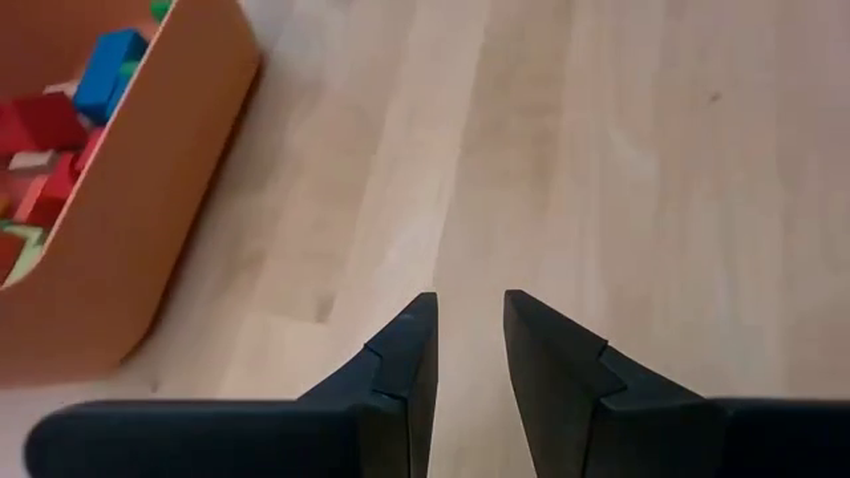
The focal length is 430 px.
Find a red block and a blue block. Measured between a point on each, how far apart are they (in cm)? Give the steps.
Red block: pixel (40, 124), depth ≈ 25.0 cm
Blue block: pixel (122, 45), depth ≈ 27.5 cm
Offset across the image ≈ 6.5 cm
Depth offset = 27.5 - 25.0 = 2.5 cm
Distance = √(offset across the image² + depth offset²) = √(6.5² + 2.5²) = 7.0 cm
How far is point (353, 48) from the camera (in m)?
0.270
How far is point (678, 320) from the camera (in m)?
0.170
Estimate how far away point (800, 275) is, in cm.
16.5
